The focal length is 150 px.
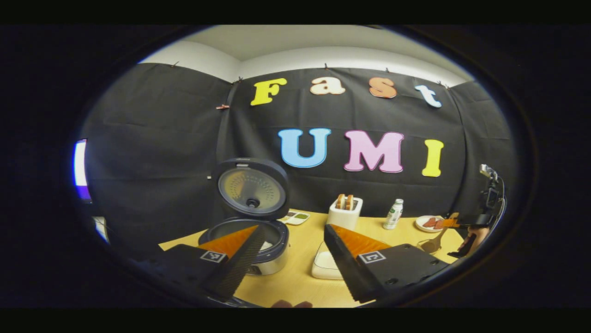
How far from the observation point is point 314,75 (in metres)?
0.81

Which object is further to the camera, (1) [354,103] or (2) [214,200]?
(2) [214,200]

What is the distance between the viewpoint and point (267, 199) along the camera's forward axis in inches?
17.15

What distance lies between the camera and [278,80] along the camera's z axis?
0.87m

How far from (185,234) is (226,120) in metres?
1.06

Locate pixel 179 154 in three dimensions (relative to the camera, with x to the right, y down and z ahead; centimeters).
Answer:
(-78.7, -11.5, 75.0)

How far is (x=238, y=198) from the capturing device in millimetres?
445

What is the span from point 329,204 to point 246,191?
0.62 meters

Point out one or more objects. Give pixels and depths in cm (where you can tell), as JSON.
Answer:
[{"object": "wire chopstick holder", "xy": [427, 244]}, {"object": "open round grey rice cooker", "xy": [271, 265], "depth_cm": 27.2}]

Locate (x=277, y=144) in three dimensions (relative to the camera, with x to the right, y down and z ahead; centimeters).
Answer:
(-12.2, -18.2, 93.1)

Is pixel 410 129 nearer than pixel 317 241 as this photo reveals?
No

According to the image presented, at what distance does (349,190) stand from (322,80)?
83.1 cm

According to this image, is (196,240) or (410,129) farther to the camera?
(410,129)

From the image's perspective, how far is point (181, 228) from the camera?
738 mm

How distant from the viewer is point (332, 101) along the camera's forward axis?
0.81 m

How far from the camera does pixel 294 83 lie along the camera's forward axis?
2.785ft

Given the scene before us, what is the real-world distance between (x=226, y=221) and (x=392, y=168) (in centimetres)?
88.6

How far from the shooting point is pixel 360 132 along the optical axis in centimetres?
79.2
